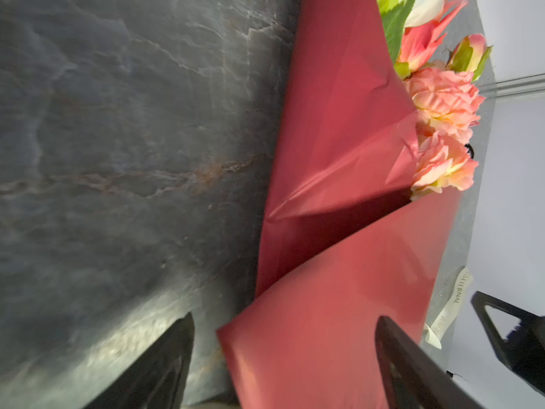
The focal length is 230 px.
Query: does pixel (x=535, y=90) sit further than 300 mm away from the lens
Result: yep
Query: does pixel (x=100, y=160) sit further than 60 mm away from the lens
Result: yep
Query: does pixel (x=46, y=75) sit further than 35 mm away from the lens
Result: yep
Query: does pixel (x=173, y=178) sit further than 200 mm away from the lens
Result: nope
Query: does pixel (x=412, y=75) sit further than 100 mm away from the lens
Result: yep
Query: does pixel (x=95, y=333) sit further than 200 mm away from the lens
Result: nope
